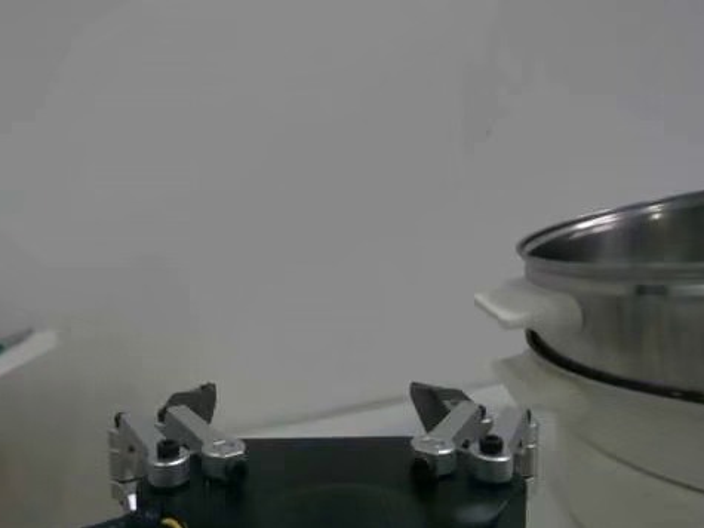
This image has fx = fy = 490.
[request] What length does the handle at column 523, row 306 have in cm? Answer in JSON.
[reply] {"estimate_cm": 7.5}
